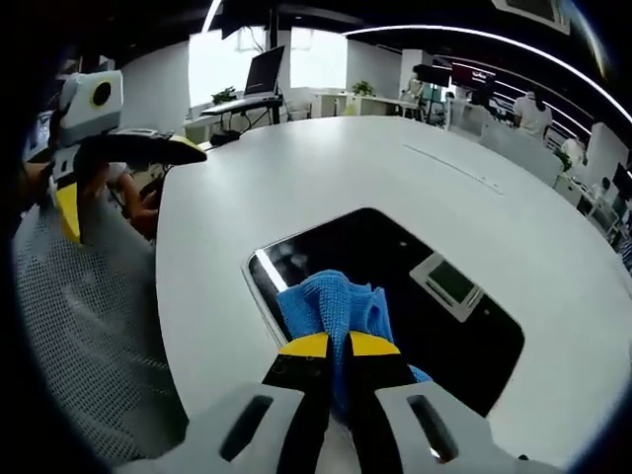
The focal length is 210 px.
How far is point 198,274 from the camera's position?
0.555 feet

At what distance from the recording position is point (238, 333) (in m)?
0.130

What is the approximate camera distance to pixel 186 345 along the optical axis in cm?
11.6

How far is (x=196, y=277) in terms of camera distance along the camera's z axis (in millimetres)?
165

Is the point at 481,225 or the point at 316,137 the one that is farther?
the point at 316,137

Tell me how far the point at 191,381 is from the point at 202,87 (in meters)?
4.240

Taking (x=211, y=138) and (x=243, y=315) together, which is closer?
(x=243, y=315)

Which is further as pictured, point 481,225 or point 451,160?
point 451,160

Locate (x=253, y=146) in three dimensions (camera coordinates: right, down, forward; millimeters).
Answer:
(-188, -239, 470)

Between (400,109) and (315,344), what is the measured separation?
4.177m

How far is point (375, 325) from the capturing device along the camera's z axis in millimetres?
116

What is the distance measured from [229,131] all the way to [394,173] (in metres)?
0.521

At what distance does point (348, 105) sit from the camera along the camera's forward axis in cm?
316.8

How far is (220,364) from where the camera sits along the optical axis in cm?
11.0

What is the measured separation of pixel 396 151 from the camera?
17.52 inches

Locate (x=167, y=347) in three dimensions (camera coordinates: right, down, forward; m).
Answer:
(-0.126, 0.084, 0.111)

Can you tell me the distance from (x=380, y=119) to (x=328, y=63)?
4164 millimetres

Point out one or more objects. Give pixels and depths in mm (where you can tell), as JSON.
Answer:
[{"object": "blue microfibre cloth", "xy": [331, 306], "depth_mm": 111}, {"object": "dark rectangular mirror", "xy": [395, 286]}]
